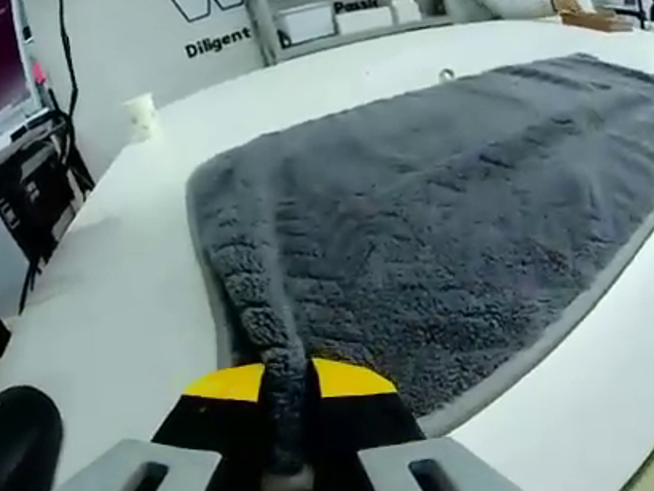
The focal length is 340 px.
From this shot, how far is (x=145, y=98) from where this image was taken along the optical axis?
1.758 feet

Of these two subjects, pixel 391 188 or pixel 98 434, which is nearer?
pixel 98 434

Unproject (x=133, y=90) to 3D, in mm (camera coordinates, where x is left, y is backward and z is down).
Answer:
(1449, -2056, -1168)

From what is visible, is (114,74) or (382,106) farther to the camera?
(114,74)

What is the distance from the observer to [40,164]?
170.2cm

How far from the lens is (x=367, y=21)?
210.3 centimetres

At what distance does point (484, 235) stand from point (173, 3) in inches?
107.89

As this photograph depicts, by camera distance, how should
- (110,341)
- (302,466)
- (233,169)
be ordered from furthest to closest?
(233,169) → (110,341) → (302,466)

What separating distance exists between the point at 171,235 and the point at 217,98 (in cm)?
60.1

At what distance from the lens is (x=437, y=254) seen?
0.505 feet

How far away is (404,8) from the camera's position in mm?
2153

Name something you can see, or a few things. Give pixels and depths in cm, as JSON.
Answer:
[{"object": "dark grey plush towel", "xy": [453, 208], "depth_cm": 17.8}, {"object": "white tabletop", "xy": [126, 295], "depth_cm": 19.3}]

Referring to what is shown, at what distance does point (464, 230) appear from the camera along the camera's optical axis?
16.2 cm

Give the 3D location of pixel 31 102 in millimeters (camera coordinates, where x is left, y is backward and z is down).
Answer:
(238, -177, -112)

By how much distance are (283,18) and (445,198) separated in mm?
2367

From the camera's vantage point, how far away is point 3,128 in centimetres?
17.2

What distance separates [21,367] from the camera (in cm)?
14.6

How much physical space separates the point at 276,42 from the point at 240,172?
2.016m
